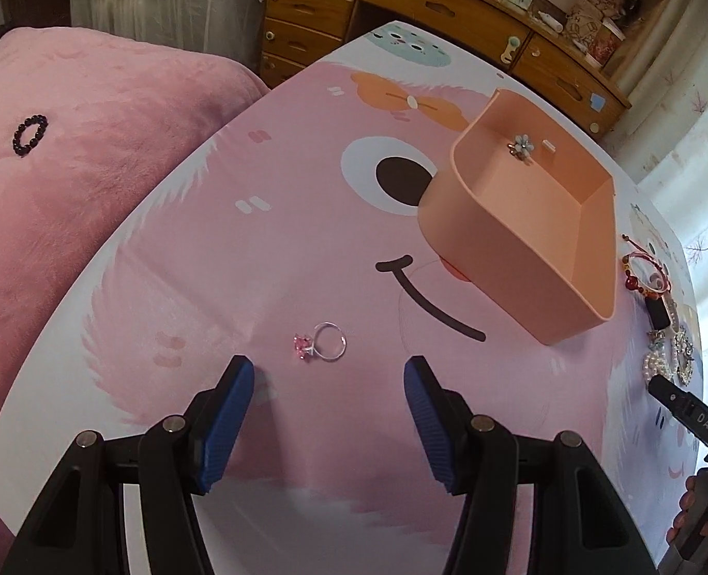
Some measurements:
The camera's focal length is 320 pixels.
Where along the depth axis is the big pink plush cushion at (79, 166), counting from the camera?
A: 11.0 inches
B: 5.9 inches
C: 20.5 inches
D: 3.2 inches
A
Next, the distance between the peach tray at (493, 259) and the pink stone at (320, 348).
A: 2.6 inches
B: 3.8 inches
B
Is the flower earring at (522, 146) nearer the camera than the pink stone at (320, 348) is?
A: No
B: Yes
A
